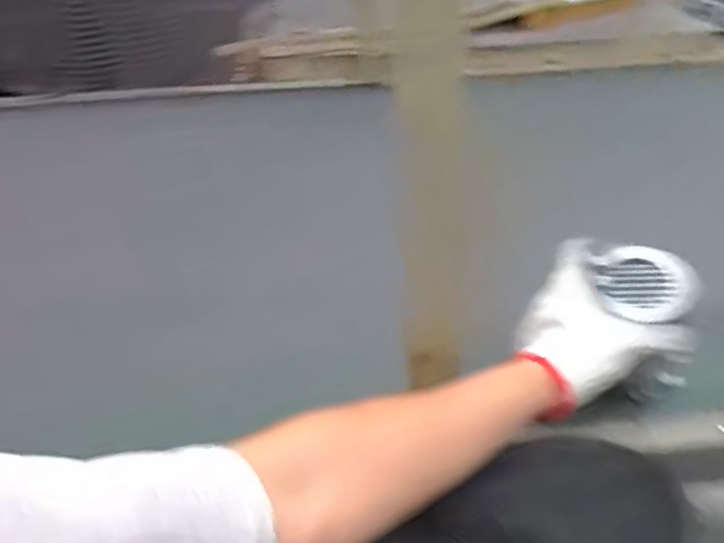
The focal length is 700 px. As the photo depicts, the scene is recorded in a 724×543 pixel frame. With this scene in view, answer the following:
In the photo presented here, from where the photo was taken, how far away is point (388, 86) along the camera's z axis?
4.267 ft

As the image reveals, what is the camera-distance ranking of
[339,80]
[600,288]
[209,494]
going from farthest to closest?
[339,80] > [600,288] > [209,494]

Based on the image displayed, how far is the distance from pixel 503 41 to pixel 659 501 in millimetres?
1022

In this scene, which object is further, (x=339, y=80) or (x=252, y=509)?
(x=339, y=80)

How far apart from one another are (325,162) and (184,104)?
10.94 inches

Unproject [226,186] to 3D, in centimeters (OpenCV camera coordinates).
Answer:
(-26.3, -16.7, 141.0)

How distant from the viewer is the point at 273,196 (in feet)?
4.745

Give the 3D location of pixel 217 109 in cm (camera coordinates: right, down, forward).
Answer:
(-26.3, -29.8, 132.2)

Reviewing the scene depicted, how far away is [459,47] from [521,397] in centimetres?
96.6

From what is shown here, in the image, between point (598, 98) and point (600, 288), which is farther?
point (598, 98)

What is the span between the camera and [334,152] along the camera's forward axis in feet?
4.477

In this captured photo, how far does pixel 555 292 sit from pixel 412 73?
0.825 meters

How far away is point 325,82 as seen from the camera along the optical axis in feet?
4.357

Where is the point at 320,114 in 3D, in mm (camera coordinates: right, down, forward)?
(-76, -293, 1322)

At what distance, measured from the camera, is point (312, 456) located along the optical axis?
0.388 metres

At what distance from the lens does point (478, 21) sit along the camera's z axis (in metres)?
1.332

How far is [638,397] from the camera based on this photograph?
0.654 meters

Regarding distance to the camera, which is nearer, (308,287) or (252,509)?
(252,509)

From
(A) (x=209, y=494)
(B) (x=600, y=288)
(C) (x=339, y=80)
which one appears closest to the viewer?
(A) (x=209, y=494)

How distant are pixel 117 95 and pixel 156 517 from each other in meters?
1.176

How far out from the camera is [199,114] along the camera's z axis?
1.328 meters

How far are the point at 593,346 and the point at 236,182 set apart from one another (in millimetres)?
990

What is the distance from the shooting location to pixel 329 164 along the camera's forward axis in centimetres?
138.1
